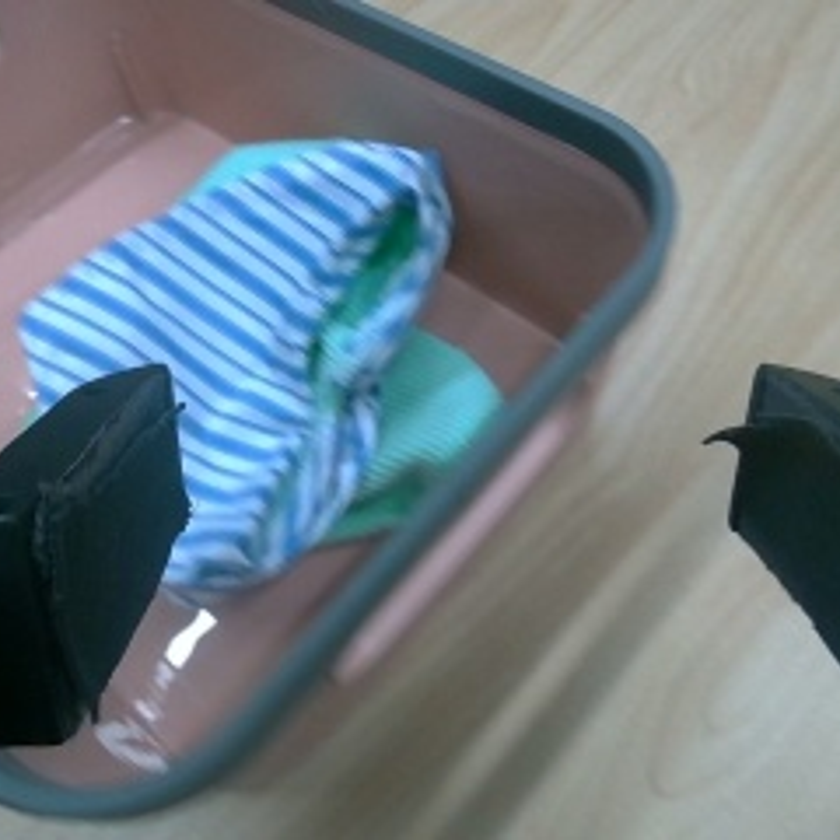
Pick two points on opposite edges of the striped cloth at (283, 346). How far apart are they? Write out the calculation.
True size ≈ 9.8 cm
Opposite edges: (178, 202), (369, 465)
Apparent size = sqrt((369 - 178)^2 + (465 - 202)^2) = 325 px
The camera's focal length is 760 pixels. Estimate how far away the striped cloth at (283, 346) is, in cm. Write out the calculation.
Depth = focal length * true size / apparent size = 760 * 9.8 / 325 = 22.9 cm
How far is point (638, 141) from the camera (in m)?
0.18
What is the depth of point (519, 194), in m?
0.22
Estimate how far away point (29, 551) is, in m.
0.07
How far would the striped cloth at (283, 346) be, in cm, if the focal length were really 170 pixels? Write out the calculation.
Depth = focal length * true size / apparent size = 170 * 9.8 / 325 = 5.1 cm
